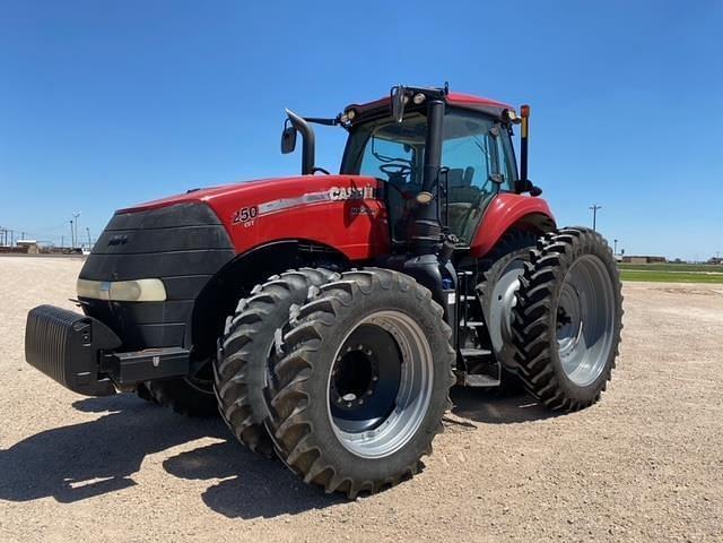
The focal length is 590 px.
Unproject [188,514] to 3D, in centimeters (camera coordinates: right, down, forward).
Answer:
(-98, 136, 334)

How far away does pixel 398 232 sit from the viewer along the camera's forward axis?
16.2ft

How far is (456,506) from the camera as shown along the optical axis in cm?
341

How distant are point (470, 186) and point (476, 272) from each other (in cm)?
81

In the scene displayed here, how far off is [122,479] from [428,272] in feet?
8.47

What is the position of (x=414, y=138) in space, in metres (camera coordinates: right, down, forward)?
(0.46, -1.17, 5.26)

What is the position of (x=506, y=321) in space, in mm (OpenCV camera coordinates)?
(1298, 449, 5312)

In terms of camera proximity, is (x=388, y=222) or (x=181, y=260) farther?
(x=388, y=222)

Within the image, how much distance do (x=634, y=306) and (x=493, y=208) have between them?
1199cm

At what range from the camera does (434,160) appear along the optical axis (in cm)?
475

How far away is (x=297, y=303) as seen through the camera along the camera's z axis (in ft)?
12.2

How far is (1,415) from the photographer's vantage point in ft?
17.1

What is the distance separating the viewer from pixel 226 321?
149 inches

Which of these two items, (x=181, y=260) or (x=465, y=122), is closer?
(x=181, y=260)

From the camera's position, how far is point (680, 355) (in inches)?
320

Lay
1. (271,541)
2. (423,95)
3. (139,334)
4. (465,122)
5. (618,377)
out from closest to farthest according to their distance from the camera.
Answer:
(271,541) < (139,334) < (423,95) < (465,122) < (618,377)

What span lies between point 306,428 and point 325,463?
24 cm

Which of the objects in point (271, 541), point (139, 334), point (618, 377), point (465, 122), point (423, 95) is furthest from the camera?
point (618, 377)

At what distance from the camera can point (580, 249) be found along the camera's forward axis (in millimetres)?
5516

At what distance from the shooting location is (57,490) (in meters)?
3.68

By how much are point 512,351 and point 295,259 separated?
7.08 ft

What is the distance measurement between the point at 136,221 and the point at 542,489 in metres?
3.09

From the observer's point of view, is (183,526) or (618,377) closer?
(183,526)
